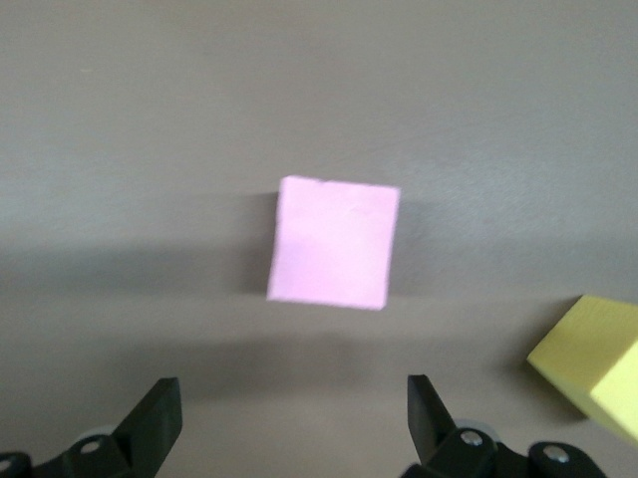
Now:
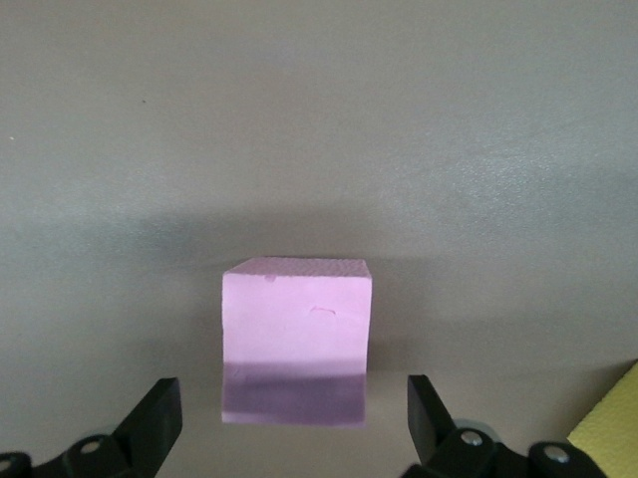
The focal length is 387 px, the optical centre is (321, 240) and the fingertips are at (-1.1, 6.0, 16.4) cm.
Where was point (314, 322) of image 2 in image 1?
[352, 219]
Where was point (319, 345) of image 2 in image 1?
[354, 237]
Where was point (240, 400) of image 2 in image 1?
[287, 277]
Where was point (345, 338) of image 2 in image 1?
[374, 232]
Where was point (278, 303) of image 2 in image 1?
[325, 202]
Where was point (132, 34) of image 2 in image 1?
out of view
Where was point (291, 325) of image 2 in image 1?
[334, 220]
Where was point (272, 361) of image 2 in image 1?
[315, 247]
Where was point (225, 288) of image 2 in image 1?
[286, 187]
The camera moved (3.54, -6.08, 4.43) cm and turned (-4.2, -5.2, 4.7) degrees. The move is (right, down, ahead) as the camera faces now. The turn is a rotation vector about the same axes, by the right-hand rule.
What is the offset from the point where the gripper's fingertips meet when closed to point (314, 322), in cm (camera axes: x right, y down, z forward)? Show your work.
In image 1: (352, 219)
Lens distortion: small
With the camera's turn undone = (352, 219) rotated by (4.2, 5.2, -4.7) degrees = (385, 186)
Disparity in y = 186 − 322 = -136 px
Pixels from centre = 186 − 240 = -54 px
Depth = (focal length × move down − pixels from centre × move ahead) ÷ disparity = (387 × (-6.08) − (-54) × 4.43) ÷ (-136) = (-2352.96 − (-239.22)) ÷ (-136) = -2113.74 ÷ (-136) = 15.5 cm
Right of the camera = (x − centre x) × depth ÷ focal length = (314 − 321) × 15.5 ÷ 387 = -0.3 cm
Down from the camera = (y − centre y) × depth ÷ focal length = (322 − 240) × 15.5 ÷ 387 = 3.3 cm
From the fingertips = (right, down, depth) − fingertips = (-0.3, 3.3, 15.5) − (-1.1, 6.0, 16.4) = (0.8, -2.7, -0.9) cm
Between the fingers? no
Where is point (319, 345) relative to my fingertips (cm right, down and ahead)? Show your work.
In image 1: (354, 237)
Lens distortion: small
With the camera's turn undone = (354, 237) rotated by (4.2, 5.2, -4.7) degrees = (388, 204)
Disparity in y = 204 − 345 = -141 px
Pixels from centre = 204 − 240 = -36 px
Depth = (focal length × move down − pixels from centre × move ahead) ÷ disparity = (387 × (-6.08) − (-36) × 4.43) ÷ (-141) = (-2352.96 − (-159.48)) ÷ (-141) = -2193.48 ÷ (-141) = 15.6 cm
Right of the camera = (x − centre x) × depth ÷ focal length = (319 − 321) × 15.6 ÷ 387 = -0.1 cm
Down from the camera = (y − centre y) × depth ÷ focal length = (345 − 240) × 15.6 ÷ 387 = 4.2 cm
From the fingertips = (right, down, depth) − fingertips = (-0.1, 4.2, 15.6) − (-1.1, 6.0, 16.4) = (1.0, -1.8, -0.8) cm
Between the fingers? no
